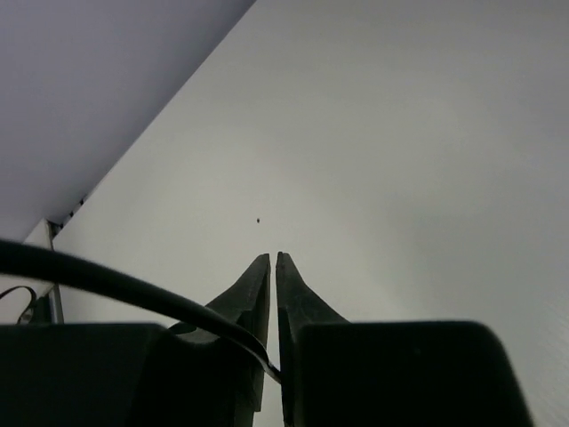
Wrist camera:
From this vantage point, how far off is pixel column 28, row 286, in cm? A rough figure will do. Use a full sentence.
The distance between the lens and pixel column 28, row 286 is 56 cm.
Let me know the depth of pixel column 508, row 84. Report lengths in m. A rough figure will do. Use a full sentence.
From the viewpoint of this photo, pixel column 508, row 84 is 0.27 m away.
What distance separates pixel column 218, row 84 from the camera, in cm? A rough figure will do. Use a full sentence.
From the lens, pixel column 218, row 84 is about 51 cm away.
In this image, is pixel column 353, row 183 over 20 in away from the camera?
no
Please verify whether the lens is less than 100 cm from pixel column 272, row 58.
yes
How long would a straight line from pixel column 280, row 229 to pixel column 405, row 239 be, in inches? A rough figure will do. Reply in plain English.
Straight-line distance, pixel column 280, row 229 to pixel column 405, row 239: 5 in.
